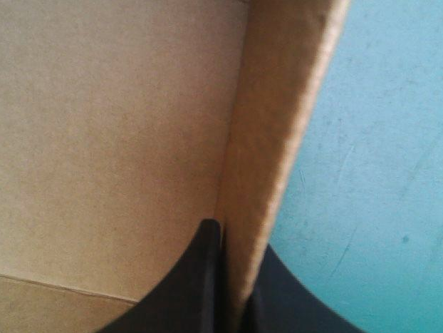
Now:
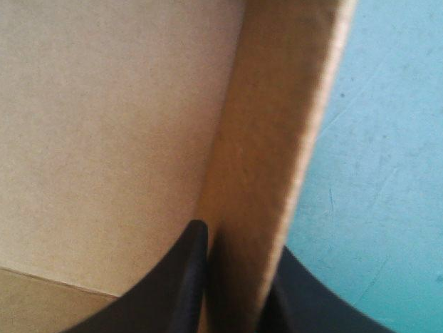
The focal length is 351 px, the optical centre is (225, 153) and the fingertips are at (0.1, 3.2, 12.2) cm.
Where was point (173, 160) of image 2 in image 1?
[164, 160]
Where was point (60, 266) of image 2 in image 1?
[57, 270]
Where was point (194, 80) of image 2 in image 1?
[183, 80]
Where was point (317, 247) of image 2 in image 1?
[294, 221]
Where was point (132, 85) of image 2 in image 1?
[118, 88]
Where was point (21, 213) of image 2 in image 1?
[13, 221]
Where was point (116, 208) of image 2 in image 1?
[109, 212]
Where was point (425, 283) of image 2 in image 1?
[392, 245]
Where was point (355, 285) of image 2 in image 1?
[332, 252]
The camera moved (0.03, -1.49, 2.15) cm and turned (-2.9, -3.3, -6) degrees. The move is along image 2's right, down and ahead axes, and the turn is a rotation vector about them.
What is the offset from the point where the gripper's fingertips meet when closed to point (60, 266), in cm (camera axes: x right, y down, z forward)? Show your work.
Match in image 1: (57, 270)
Lens distortion: small
Corrected for the turn = (57, 270) rotated by (2.9, 3.3, 6) degrees = (73, 232)
Shift in y = 232 - 266 = -34 px
Pixels from centre = 232 - 153 = 79 px
Depth = (focal length * move down - pixels from centre * move ahead) / shift = (351 * (-1.49) - 79 * 2.15) / (-34) = (-522.99 - 169.85) / (-34) = -692.84 / (-34) = 20.4 cm
Right of the camera = (x - centre x) * depth / focal length = (60 - 225) * 20.4 / 351 = -9.6 cm
Down from the camera = (y - centre y) * depth / focal length = (266 - 153) * 20.4 / 351 = 6.6 cm
From the fingertips = (right, down, depth) - fingertips = (-9.6, 6.6, 20.4) - (0.1, 3.2, 12.2) = (-9.7, 3.4, 8.2) cm
Would closing now pinch that exact spot? no
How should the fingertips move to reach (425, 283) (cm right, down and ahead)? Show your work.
Match in image 1: (392, 245)
Lens distortion: small
Corrected for the turn = (392, 245) rotated by (2.9, 3.3, 6) degrees = (405, 247)
Shift in y = 247 - 283 = -36 px
Pixels from centre = 247 - 153 = 94 px
Depth = (focal length * move down - pixels from centre * move ahead) / shift = (351 * (-1.49) - 94 * 2.15) / (-36) = (-522.99 - 202.1) / (-36) = -725.09 / (-36) = 20.1 cm
Right of the camera: about 11.3 cm
Down from the camera: about 7.3 cm
From the fingertips = (right, down, depth) - fingertips = (11.3, 7.3, 20.1) - (0.1, 3.2, 12.2) = (11.2, 4.1, 7.9) cm
Would closing now pinch that exact spot? no
